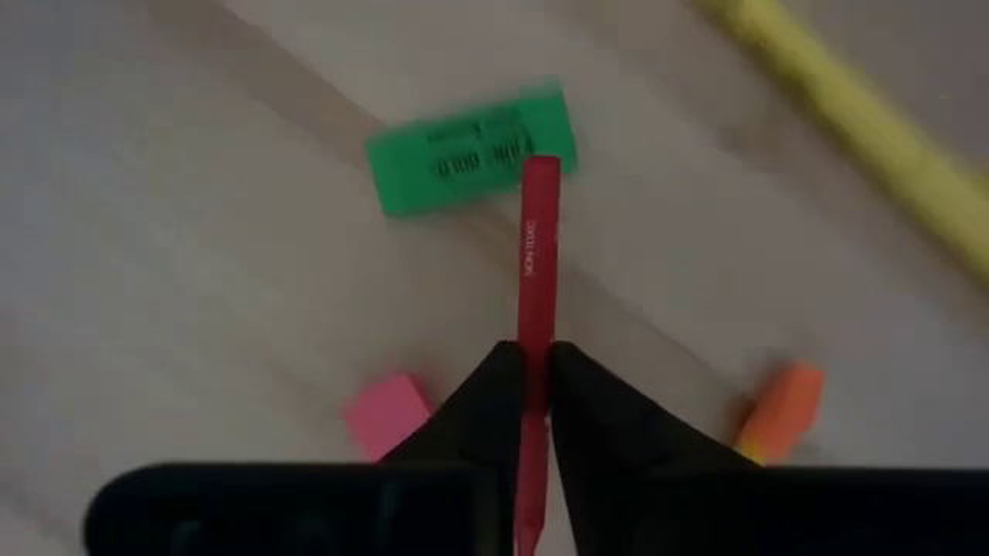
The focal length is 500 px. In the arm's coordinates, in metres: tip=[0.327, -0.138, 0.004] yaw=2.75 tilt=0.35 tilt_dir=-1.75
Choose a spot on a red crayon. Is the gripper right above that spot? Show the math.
Red crayon: pixel (536, 263)
Spot straight below the gripper: (543, 357)
Gap right in the picture ≈ -0.002 m
Gap up in the picture ≈ 0.023 m
Picture right, in the arm's axes = (cos(yaw), sin(yaw)) = (cos(2.75), sin(2.75)) = (-0.924, 0.382)
Picture up, in the arm's axes = (-sin(yaw), cos(yaw)) = (-0.382, -0.924)
Move = gap right × picture right + gap up × picture up = -0.002 × (-0.924, 0.382) + 0.023 × (-0.382, -0.924) = (-0.007, -0.022) m
Target = tip + move = (0.327, -0.138) + (-0.007, -0.022) = (0.320, -0.160) m
Distance to move = √((-0.007)² + (-0.022)²) = 0.023 m
Lined up (within 0.02 m)? 0.023 ≥ 0.02, so no
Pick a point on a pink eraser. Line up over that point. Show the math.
Pink eraser: pixel (388, 416)
Spot straight below the gripper: (543, 357)
Gap right in the picture ≈ -0.038 m
Gap up in the picture ≈ -0.013 m
Picture right, in the arm's axes = (cos(yaw), sin(yaw)) = (cos(2.75), sin(2.75)) = (-0.924, 0.382)
Picture up, in the arm's axes = (-sin(yaw), cos(yaw)) = (-0.382, -0.924)
Move = gap right × picture right + gap up × picture up = -0.038 × (-0.924, 0.382) + (-0.013) × (-0.382, -0.924) = (0.040, -0.003) m
Target = tip + move = (0.327, -0.138) + (0.040, -0.003) = (0.367, -0.141) m
Distance to move = √(0.040² + (-0.003)²) = 0.040 m
Lined up before moving (within 0.02 m)? 0.040 ≥ 0.02, so no
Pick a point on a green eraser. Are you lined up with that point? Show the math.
Green eraser: pixel (472, 149)
Spot straight below the gripper: (543, 357)
Gap right in the picture ≈ -0.017 m
Gap up in the picture ≈ 0.051 m
Picture right, in the arm's axes = (cos(yaw), sin(yaw)) = (cos(2.75), sin(2.75)) = (-0.924, 0.382)
Picture up, in the arm's axes = (-sin(yaw), cos(yaw)) = (-0.382, -0.924)
Move = gap right × picture right + gap up × picture up = -0.017 × (-0.924, 0.382) + 0.051 × (-0.382, -0.924) = (-0.004, -0.054) m
Target = tip + move = (0.327, -0.138) + (-0.004, -0.054) = (0.323, -0.192) m
Distance to move = √((-0.004)² + (-0.054)²) = 0.054 m
Lined up (within 0.02 m)? 0.054 ≥ 0.02, so no
